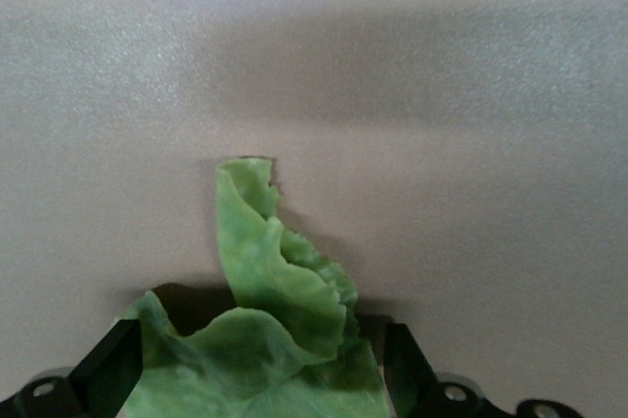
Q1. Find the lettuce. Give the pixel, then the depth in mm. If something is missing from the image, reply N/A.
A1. 265,321, 122 millimeters

